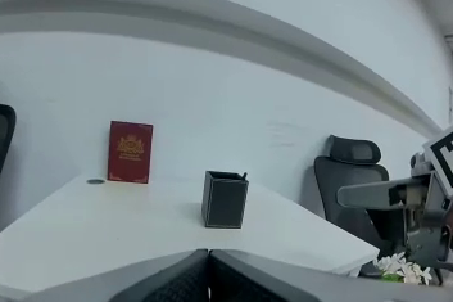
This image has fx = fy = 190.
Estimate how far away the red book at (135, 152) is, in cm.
70.3
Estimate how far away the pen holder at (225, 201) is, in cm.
43.1
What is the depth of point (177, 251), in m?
0.325
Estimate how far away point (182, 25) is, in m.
0.714
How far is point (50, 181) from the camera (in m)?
0.654
